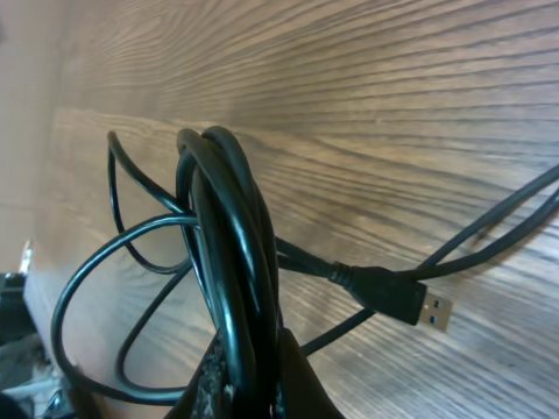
**Question:** Given the spot at <227, 198> and the spot at <280, 19>, return the one farther from the camera.
**Answer:** The spot at <280, 19>.

**Question:** Given the spot at <353, 114> and the spot at <207, 213>, return the one farther from the camera.
**Answer:** The spot at <353, 114>.

**Question:** Given the spot at <0, 242> and the spot at <412, 142>, return the one farther from the camera.
**Answer:** The spot at <0, 242>.

**Question:** Find the distance between the spot at <39, 76> and the camera.
**Answer:** 78.9 cm.

**Question:** Distance of the spot at <207, 213> relative to the spot at <0, 242>?
**Answer:** 93.4 cm.

